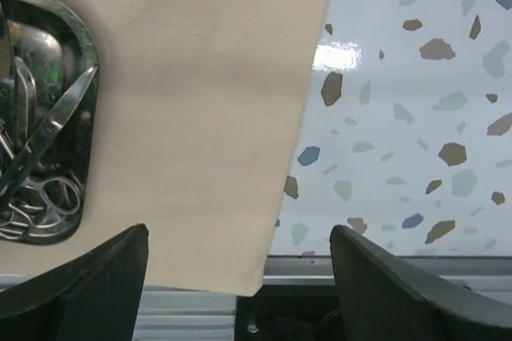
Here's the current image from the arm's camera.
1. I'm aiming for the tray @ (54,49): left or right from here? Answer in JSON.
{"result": "left"}
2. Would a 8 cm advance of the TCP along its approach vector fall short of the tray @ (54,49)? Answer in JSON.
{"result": true}
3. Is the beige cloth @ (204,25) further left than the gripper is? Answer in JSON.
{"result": true}
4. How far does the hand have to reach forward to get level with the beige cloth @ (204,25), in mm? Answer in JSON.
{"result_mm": 114}
